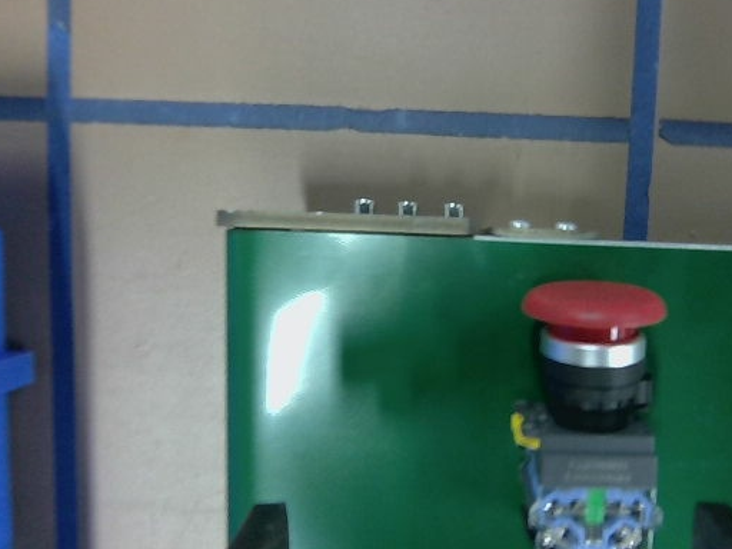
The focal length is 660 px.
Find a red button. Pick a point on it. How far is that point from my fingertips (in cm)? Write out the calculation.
Where the fingertips would meet: at (497, 516), depth ≈ 16.0 cm
Red button: at (579, 310), depth ≈ 20.3 cm
Ahead = object depth − fingertip depth = 20.3 − 16.0 = 4.3 cm
Right of the fingertips ≈ 2.9 cm
Down from the fingertips ≈ -4.8 cm
Distance = √(ahead² + right² + down²) = √(4.3² + 2.9² + (-4.8)²) = 7.1 cm
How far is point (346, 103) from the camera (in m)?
0.274
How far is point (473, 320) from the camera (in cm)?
21.2
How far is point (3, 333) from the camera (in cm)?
27.7
